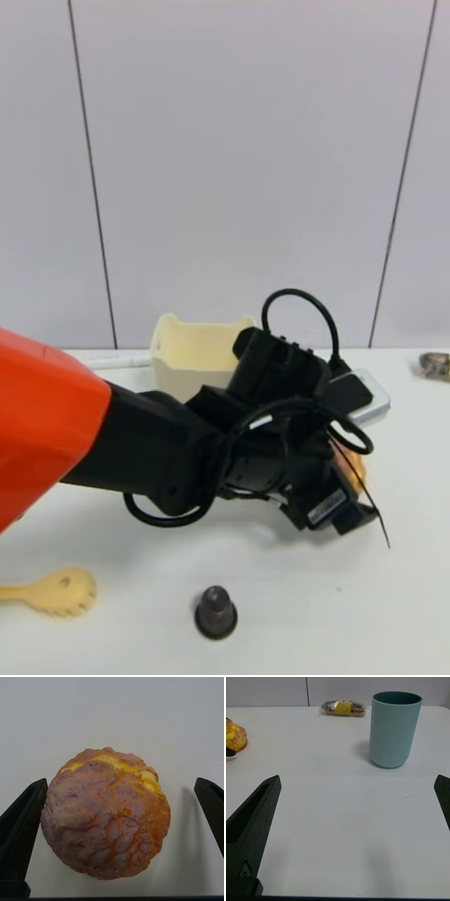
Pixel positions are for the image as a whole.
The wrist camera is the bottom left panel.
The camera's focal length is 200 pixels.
How far is the bun at pixel column 105, row 813 from me, looking through this camera?
84 mm
Judging by the image, how wide do you think the bun at pixel column 105, row 813 is?
62 mm
